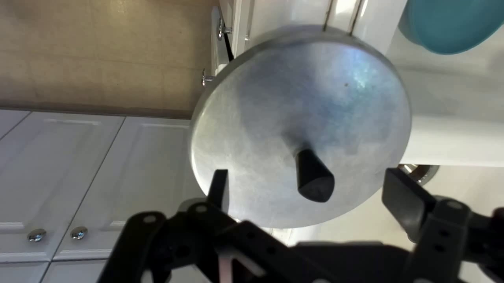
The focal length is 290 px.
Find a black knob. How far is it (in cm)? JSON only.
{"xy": [315, 176], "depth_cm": 16.4}
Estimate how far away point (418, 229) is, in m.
0.13
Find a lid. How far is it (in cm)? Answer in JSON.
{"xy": [267, 113], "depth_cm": 17.1}
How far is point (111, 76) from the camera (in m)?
1.12
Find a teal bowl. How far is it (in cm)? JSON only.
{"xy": [456, 27], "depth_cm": 36.3}
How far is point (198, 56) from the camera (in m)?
1.13
